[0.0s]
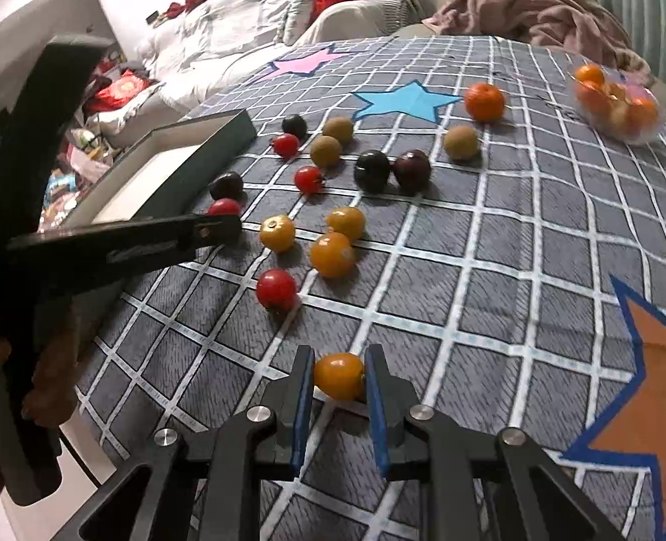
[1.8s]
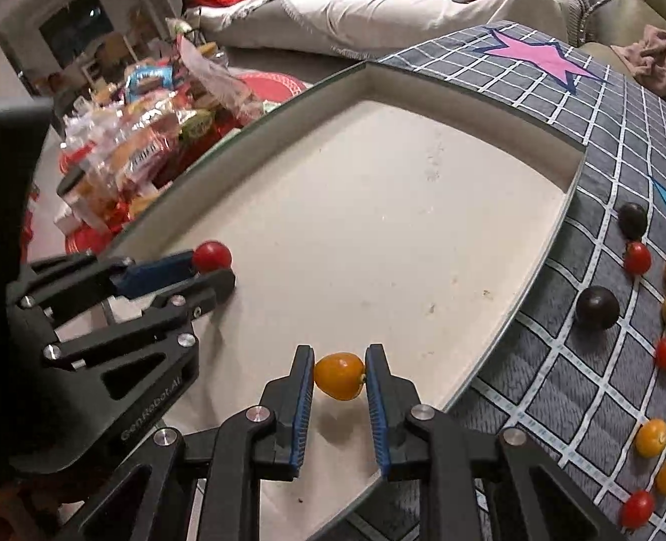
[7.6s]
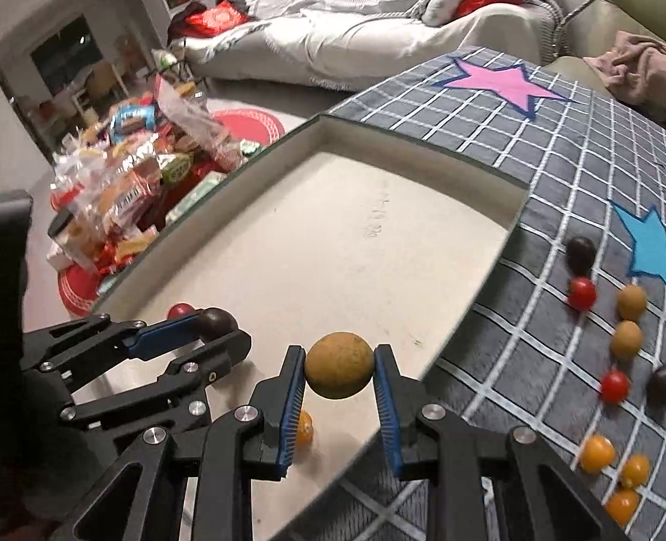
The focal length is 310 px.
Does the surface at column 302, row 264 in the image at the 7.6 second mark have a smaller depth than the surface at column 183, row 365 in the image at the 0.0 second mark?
no
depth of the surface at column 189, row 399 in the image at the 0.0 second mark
14.0 centimeters
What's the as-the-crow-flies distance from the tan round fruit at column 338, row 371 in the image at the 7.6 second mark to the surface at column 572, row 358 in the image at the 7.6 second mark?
15.1 centimeters
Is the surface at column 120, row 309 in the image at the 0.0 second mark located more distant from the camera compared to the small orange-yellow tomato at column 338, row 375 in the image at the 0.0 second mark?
yes
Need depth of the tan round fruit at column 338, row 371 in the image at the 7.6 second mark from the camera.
10.5 centimeters
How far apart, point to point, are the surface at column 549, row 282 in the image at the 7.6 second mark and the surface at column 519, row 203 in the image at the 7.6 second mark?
6.1 centimeters
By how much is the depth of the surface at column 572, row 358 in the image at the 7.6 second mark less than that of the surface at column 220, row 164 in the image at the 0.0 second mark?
13.0 centimeters
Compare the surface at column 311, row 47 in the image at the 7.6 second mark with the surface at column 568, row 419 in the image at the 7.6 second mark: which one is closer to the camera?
the surface at column 568, row 419 in the image at the 7.6 second mark
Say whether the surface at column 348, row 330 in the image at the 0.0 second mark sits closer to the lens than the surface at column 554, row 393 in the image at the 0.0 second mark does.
no
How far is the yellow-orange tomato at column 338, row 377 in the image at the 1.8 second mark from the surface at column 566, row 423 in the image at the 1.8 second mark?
11.9 centimeters
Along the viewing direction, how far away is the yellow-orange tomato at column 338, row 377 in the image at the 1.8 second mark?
11.1 centimeters
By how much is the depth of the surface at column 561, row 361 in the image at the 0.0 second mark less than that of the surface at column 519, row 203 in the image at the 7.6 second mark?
8.6 centimeters
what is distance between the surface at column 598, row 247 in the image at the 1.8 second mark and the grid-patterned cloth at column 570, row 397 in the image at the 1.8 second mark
10.3 centimeters
